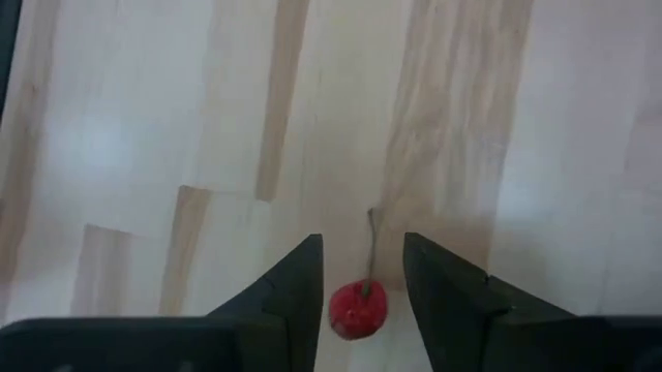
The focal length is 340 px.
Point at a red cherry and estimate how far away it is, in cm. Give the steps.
Position in the image: (358, 308)
Edge pixels: (329, 315), (386, 304)
Size in the image = √((386 - 329)² + (315 - 304)²) = 58 px
True size ≈ 2.1 cm
Distance = focal length × true size / size in the image = 340 × 2.1 / 58 = 12.3 cm
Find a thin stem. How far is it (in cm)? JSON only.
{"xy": [372, 246], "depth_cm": 13.4}
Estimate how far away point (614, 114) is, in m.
0.124
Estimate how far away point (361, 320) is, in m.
0.115
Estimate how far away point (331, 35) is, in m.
0.138
